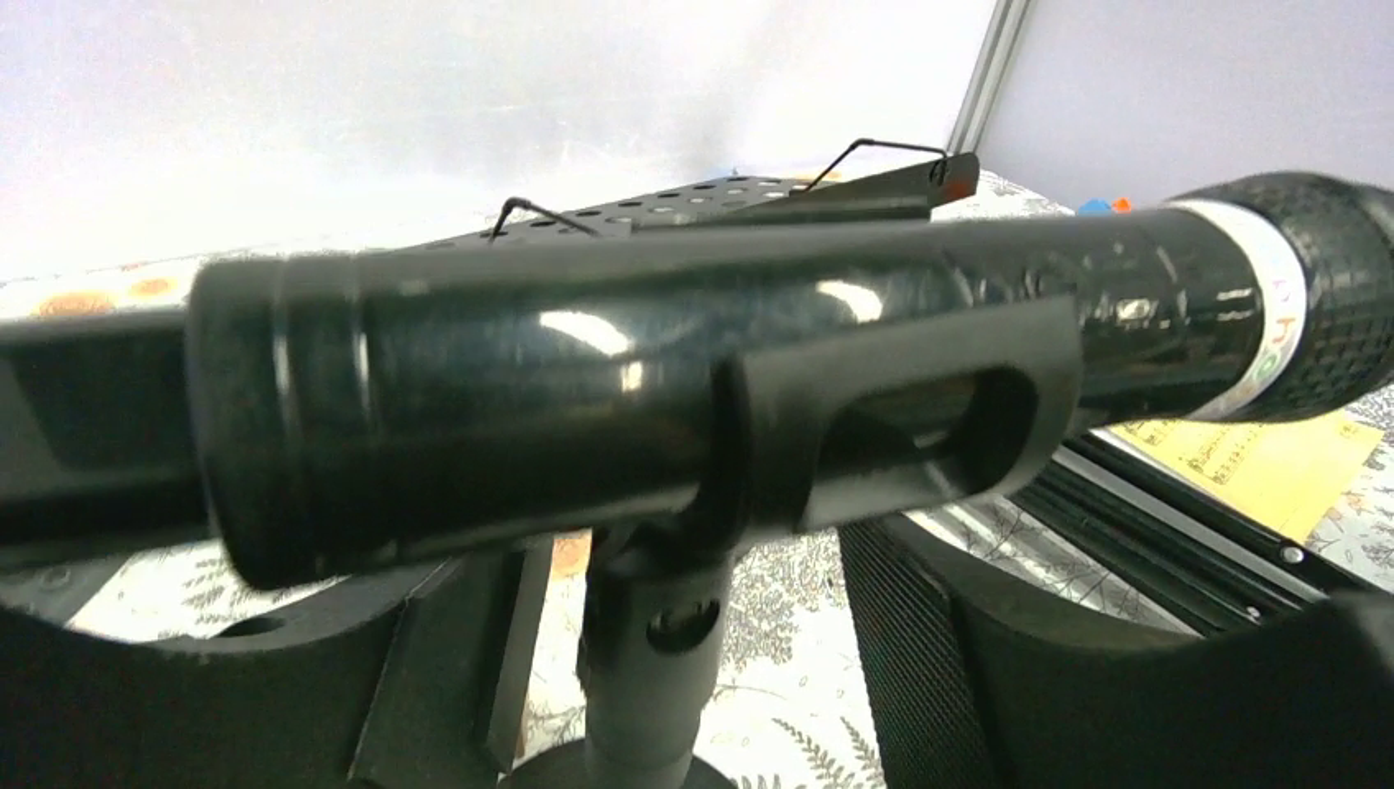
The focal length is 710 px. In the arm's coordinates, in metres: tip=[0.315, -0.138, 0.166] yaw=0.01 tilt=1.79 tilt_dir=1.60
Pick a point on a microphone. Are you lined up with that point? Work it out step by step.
Microphone: pixel (658, 395)
Where the gripper would land, going straight down: below the image
Gap right in the image ≈ -0.010 m
Gap up in the image ≈ -0.054 m, after correcting for the viewing angle (in raw pixels, the point is above the landing spot)
Image right, in the arm's axes = (cos(yaw), sin(yaw)) = (cos(0.01), sin(0.01)) = (1.000, 0.010)
Image up, in the arm's axes = (-sin(yaw), cos(yaw)) = (-0.010, 1.000)
Move = gap right · image right + gap up · image up = -0.010 · (1.000, 0.010) + (-0.054) · (-0.010, 1.000) = (-0.009, -0.054) m
Target = tip + move = (0.315, -0.138) + (-0.009, -0.054) = (0.306, -0.192) m
Distance to move = √((-0.009)² + (-0.054)²) = 0.055 m
Lined up (within 0.02 m)? 0.055 ≥ 0.02, so no
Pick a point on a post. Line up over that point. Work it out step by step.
Post: pixel (655, 682)
Where the gripper would land, going straight down: below the image
Gap right in the image ≈ -0.005 m
Gap up in the image ≈ -0.046 m, after correcting for the viewing angle (in raw pixels, the point is above the landing spot)
Image right, in the arm's axes = (cos(yaw), sin(yaw)) = (cos(0.01), sin(0.01)) = (1.000, 0.010)
Image up, in the arm's axes = (-sin(yaw), cos(yaw)) = (-0.010, 1.000)
Move = gap right · image right + gap up · image up = -0.005 · (1.000, 0.010) + (-0.046) · (-0.010, 1.000) = (-0.005, -0.046) m
Target = tip + move = (0.315, -0.138) + (-0.005, -0.046) = (0.310, -0.184) m
Distance to move = √((-0.005)² + (-0.046)²) = 0.046 m
Lined up to begin with (within 0.02 m)? 0.046 ≥ 0.02, so no
